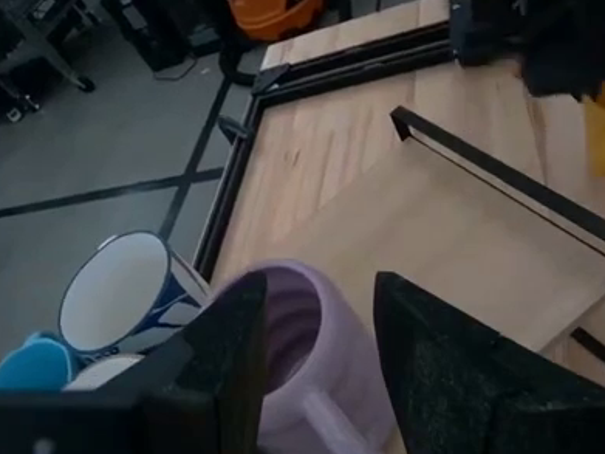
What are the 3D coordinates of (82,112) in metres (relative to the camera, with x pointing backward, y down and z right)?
(-3.407, -0.800, -1.534)

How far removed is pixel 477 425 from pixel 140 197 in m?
2.540

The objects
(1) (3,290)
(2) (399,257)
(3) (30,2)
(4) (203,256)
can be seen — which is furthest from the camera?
(3) (30,2)

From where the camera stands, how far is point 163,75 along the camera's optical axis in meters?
3.251

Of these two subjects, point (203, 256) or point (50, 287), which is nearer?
point (203, 256)

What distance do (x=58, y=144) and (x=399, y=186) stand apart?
3344 mm

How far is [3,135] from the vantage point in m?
3.756

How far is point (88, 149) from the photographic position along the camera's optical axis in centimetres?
302.5

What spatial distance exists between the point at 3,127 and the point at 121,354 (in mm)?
4323

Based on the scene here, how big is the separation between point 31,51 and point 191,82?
139.8 centimetres

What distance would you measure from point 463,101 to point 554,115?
11.3 centimetres

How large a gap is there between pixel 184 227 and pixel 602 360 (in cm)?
192.5

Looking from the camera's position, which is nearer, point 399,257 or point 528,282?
point 528,282

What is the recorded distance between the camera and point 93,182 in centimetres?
273.5

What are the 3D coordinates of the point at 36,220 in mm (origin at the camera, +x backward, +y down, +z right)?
(-2739, -35, -1492)

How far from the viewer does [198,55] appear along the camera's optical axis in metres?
3.229

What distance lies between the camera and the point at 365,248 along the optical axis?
1.237 feet

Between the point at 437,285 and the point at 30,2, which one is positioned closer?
the point at 437,285

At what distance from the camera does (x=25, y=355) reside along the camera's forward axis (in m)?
0.319

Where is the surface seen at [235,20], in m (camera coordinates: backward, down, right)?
(-2.944, -1.232, -0.399)

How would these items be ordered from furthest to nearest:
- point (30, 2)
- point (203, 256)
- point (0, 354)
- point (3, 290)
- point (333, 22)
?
point (30, 2)
point (333, 22)
point (3, 290)
point (0, 354)
point (203, 256)

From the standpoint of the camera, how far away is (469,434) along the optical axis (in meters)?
0.067

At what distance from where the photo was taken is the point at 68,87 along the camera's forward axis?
3795 millimetres
